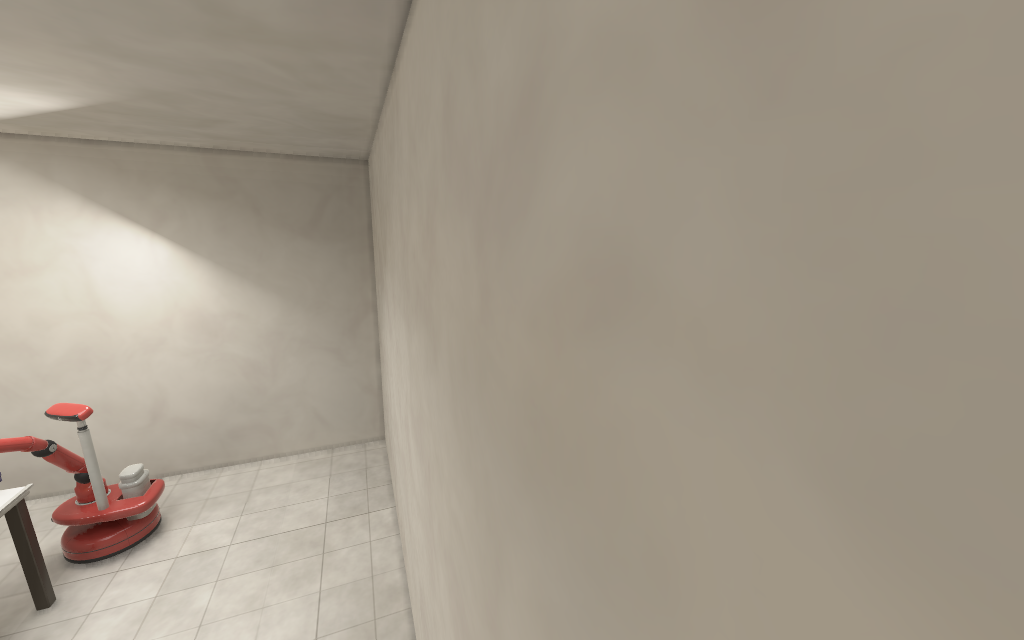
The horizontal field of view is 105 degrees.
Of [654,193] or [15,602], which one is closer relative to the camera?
[654,193]

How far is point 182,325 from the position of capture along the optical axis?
3.177 metres

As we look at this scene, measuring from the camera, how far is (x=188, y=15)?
1.026 meters

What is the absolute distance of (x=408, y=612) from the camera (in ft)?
7.400

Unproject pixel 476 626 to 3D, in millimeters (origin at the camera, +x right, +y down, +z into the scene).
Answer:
(-69, 593, 757)

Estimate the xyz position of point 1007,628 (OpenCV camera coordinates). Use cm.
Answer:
(14.6, 9.1, 11.5)

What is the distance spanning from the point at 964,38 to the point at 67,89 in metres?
2.690

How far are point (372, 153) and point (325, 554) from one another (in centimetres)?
277.7

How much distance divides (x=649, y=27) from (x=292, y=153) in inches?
143.12

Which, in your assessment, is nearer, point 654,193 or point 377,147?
point 654,193

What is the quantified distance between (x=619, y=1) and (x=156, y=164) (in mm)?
3890

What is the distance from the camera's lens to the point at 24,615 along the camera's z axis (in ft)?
7.188

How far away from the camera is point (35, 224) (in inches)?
107.47

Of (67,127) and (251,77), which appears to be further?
(67,127)

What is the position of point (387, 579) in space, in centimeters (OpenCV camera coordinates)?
(-78.3, 163.2, 246.1)

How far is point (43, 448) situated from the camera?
7.471 ft

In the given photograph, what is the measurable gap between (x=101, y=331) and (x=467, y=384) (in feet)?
12.576

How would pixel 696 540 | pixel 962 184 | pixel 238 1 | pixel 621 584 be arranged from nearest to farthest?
pixel 962 184 → pixel 696 540 → pixel 621 584 → pixel 238 1

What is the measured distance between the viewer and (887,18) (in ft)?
0.429

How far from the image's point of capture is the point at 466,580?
814 mm

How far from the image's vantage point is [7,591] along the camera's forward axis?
2328 mm

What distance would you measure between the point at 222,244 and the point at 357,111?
2.064 metres

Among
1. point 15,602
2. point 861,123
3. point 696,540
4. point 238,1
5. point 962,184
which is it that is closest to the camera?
point 962,184
